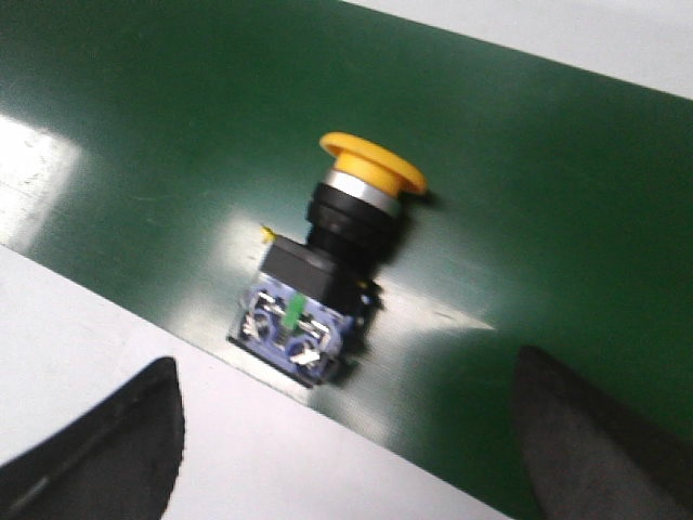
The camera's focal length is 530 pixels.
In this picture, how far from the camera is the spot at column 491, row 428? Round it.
18 centimeters

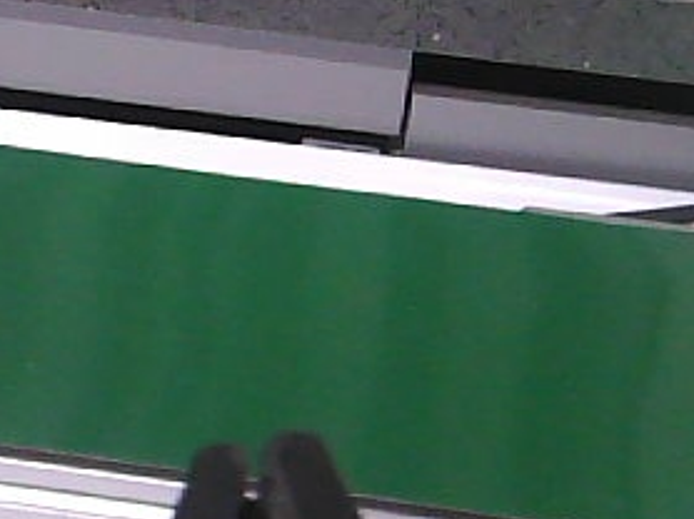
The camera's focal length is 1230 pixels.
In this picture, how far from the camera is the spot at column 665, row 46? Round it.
56 centimeters

